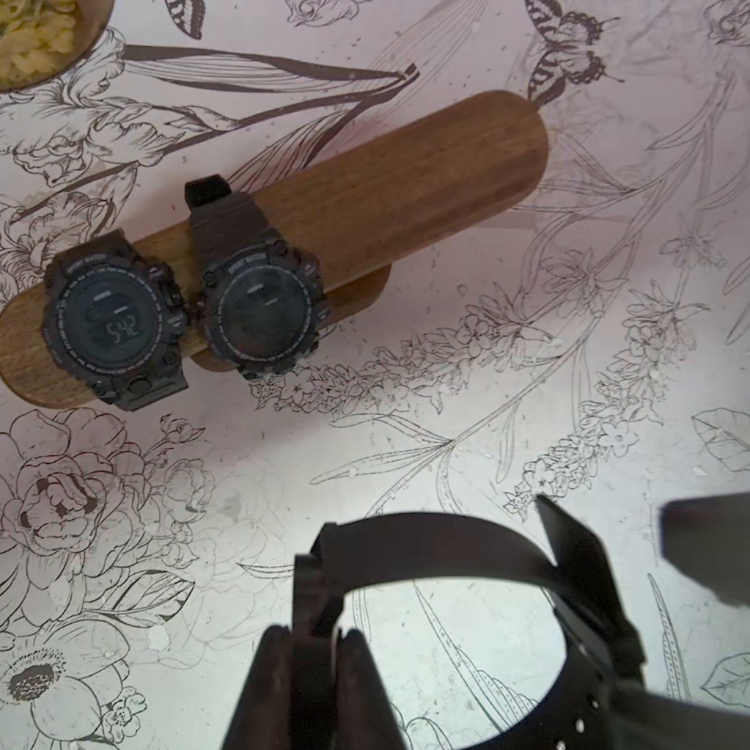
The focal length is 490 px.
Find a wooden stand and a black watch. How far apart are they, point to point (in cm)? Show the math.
Wooden stand: pixel (449, 170), depth ≈ 21.7 cm
Black watch: pixel (116, 314), depth ≈ 18.7 cm
Offset across the image ≈ 14.8 cm
Depth offset = 21.7 − 18.7 = 3.0 cm
Distance = √(offset across the image² + depth offset²) = √(14.8² + 3.0²) = 15.1 cm
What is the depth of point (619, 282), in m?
0.301
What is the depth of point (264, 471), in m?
0.276
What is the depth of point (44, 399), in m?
0.200
